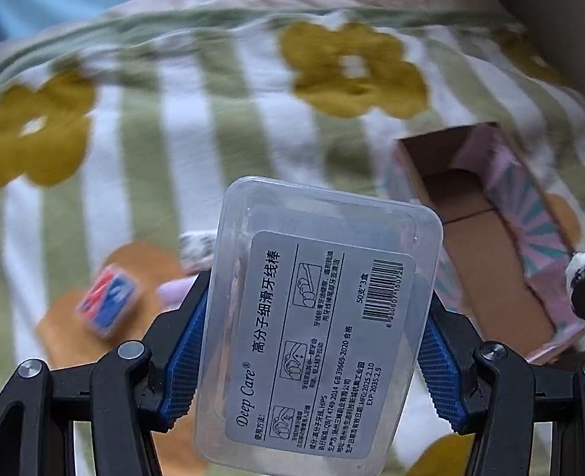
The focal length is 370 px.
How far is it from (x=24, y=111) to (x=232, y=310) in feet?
2.193

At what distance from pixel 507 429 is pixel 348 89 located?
0.581 metres

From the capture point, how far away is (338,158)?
1.658 ft

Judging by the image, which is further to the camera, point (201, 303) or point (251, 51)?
point (251, 51)

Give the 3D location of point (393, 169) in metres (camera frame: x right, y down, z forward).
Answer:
(0.131, -0.087, 0.459)

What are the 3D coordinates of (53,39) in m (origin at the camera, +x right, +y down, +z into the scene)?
(-0.502, -0.382, 0.552)

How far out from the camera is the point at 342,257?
0.281 ft

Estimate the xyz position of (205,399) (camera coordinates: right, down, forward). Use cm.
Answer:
(-2.4, 4.4, 9.1)

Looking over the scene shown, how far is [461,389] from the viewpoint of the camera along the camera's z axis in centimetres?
7.1

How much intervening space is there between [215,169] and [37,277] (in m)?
0.291

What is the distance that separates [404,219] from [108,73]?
0.632 metres

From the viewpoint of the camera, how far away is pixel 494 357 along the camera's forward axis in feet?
0.240

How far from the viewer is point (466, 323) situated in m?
0.089

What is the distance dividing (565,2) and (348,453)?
1140 mm

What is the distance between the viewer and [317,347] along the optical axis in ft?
0.283

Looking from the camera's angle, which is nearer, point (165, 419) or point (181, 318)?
point (165, 419)

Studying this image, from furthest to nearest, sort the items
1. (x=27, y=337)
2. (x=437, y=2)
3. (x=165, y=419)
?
(x=437, y=2) → (x=27, y=337) → (x=165, y=419)

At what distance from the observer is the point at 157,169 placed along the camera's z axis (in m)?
0.476

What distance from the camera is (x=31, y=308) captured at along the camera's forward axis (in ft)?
1.250

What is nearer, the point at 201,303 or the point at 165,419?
the point at 165,419

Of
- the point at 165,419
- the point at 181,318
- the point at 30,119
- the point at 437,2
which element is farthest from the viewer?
the point at 437,2

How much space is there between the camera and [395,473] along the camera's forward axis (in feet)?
1.061

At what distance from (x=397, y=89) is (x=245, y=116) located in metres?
0.264
